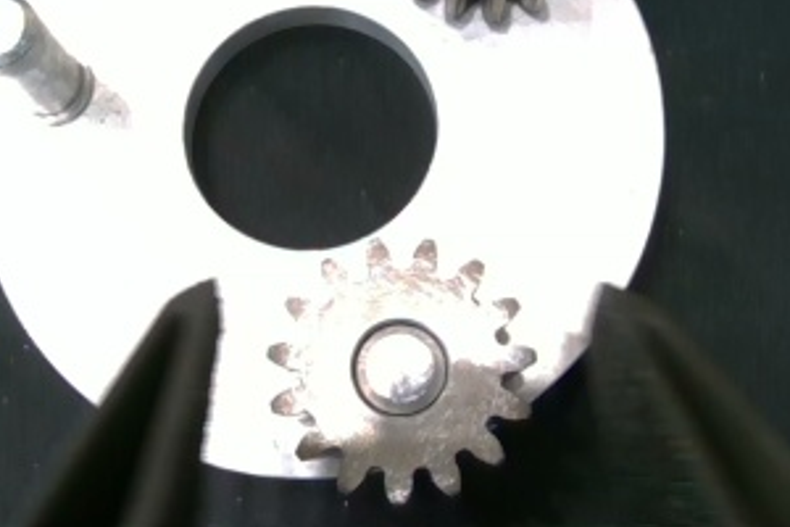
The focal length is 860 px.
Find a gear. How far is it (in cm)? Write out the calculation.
Pixel: (401, 359)
Endpoints: (288, 371), (522, 371)
Apparent size = 522 - 288 = 234 px
Real size ≈ 3.8 cm
Depth = focal length × real size / apparent size = 860 × 3.8 / 234 = 14.0 cm
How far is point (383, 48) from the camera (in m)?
0.180
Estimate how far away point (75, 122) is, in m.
0.175
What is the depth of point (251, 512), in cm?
16.8
